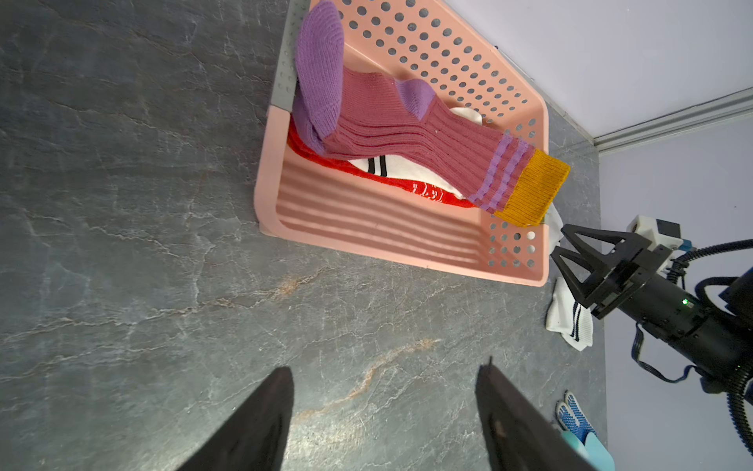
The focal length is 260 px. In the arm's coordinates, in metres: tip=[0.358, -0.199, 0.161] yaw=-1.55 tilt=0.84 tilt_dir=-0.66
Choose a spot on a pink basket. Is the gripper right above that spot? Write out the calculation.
Pink basket: at (320, 207)
Spot straight below the gripper: (276, 322)
Gap right in the picture ~ 0.030 m
Gap up in the picture ~ 0.090 m
Picture right, in the arm's axes = (cos(yaw), sin(yaw)) = (cos(-1.55), sin(-1.55)) = (0.021, -1.000)
Picture up, in the arm's axes = (-sin(yaw), cos(yaw)) = (1.000, 0.021)
Move = gap right * picture right + gap up * picture up = 0.030 * (0.021, -1.000) + 0.090 * (1.000, 0.021) = (0.091, -0.028) m
New position = tip + move = (0.358, -0.199) + (0.091, -0.028) = (0.449, -0.227) m
Distance to move = sqrt(0.091**2 + (-0.028)**2) = 0.095 m
Lined up (within 0.02 m)? 0.095 >= 0.02, so no
